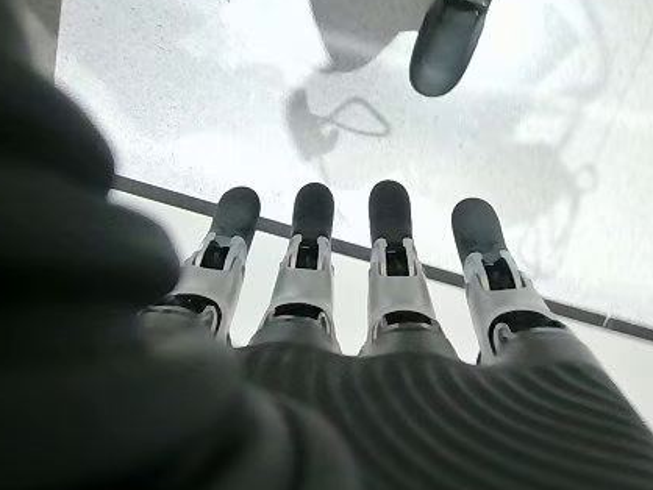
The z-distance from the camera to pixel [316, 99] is 21.7 in.
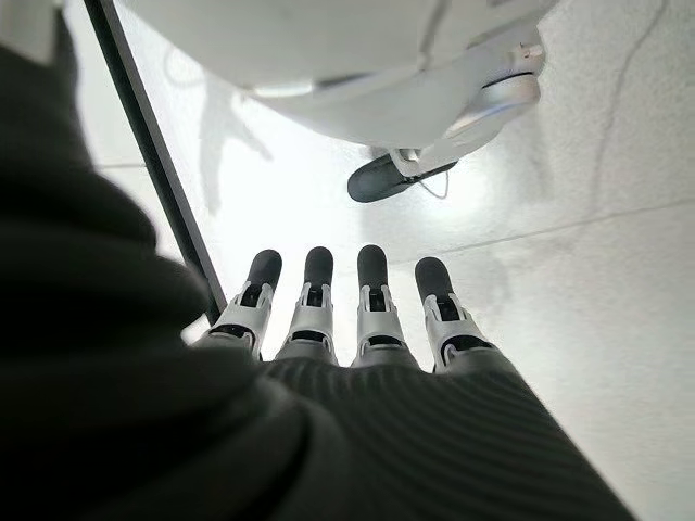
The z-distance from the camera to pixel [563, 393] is 21.4 in.
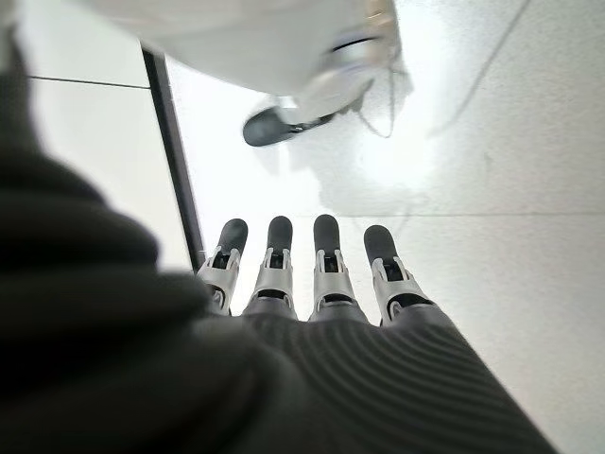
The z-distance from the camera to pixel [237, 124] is 23.4 in.
